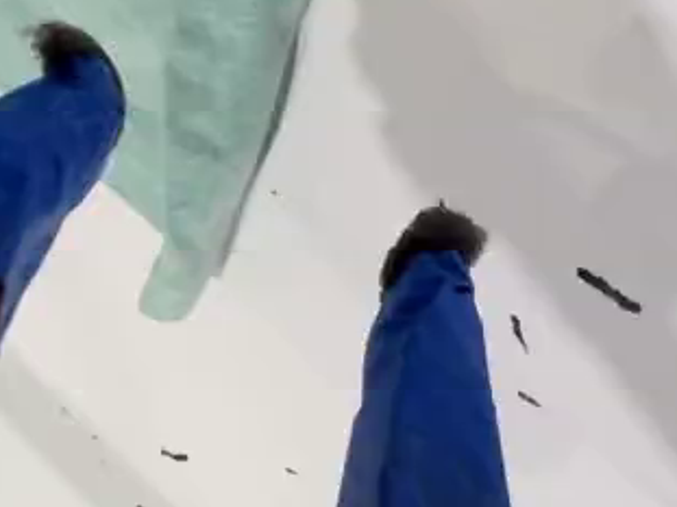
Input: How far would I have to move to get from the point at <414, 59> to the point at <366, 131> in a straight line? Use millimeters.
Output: 18 mm.
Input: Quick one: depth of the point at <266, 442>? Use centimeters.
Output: 25.8 cm.
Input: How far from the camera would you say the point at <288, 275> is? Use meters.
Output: 0.230 m.
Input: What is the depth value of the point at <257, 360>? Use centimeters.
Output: 24.7 cm.
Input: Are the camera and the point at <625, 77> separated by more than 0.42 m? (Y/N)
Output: N.
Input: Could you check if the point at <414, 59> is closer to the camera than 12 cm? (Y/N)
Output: N.
